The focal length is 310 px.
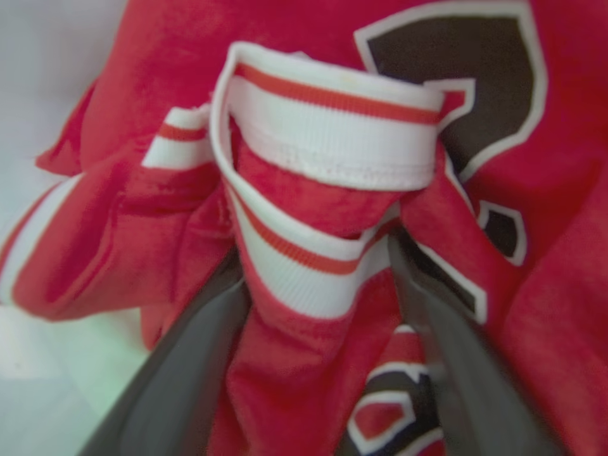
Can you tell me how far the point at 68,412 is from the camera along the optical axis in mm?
108

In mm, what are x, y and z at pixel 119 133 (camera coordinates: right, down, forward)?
(-49, -25, 82)

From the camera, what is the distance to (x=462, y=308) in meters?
0.07

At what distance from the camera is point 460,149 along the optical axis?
0.07 metres

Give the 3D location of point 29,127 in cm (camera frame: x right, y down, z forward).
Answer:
(-8.2, -3.0, 9.1)

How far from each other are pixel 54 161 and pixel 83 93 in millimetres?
23

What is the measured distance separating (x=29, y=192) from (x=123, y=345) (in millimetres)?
59

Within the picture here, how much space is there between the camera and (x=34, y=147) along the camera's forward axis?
0.10 meters

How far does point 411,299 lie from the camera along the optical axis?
8.1cm

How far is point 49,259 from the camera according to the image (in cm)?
7.0

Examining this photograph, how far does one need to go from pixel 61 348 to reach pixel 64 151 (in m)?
0.07

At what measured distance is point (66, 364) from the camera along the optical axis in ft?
0.36

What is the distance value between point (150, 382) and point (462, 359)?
2.45 inches

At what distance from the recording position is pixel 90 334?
4.34 inches

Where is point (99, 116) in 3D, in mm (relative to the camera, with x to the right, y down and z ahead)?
(-55, -30, 83)

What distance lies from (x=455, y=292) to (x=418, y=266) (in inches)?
0.45

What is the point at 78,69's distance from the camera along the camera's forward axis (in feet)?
0.30
